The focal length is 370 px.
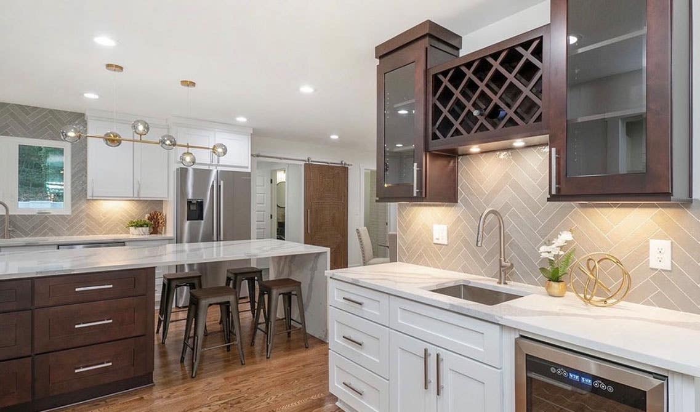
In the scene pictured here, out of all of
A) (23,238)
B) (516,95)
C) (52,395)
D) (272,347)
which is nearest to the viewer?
(516,95)

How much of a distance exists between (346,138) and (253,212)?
199 cm

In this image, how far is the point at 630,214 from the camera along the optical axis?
5.39 feet

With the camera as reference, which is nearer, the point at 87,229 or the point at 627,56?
the point at 627,56

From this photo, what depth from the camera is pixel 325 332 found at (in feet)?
11.5

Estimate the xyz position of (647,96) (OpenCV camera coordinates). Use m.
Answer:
(1.08, -0.40, 1.34)

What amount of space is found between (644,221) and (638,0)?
889 millimetres

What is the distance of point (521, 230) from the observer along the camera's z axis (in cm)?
205

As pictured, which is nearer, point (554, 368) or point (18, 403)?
point (554, 368)

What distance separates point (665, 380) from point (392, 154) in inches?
67.9

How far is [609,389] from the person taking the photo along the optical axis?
3.86ft

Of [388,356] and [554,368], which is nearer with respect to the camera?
[554,368]

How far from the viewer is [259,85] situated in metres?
3.50

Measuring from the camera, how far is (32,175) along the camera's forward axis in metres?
4.33

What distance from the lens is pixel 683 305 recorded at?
1498 millimetres

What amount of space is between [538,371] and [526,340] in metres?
0.11

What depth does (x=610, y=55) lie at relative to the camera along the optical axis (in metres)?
1.46

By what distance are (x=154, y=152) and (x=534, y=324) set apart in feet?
15.9

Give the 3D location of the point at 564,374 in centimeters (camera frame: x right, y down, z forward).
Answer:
(75, 59, 128)

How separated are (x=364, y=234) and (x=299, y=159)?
1980 millimetres

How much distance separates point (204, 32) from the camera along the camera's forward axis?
2.46m

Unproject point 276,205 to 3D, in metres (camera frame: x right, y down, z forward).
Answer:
(-1.43, -0.01, 7.13)

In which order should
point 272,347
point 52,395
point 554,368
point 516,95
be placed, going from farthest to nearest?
point 272,347 → point 52,395 → point 516,95 → point 554,368
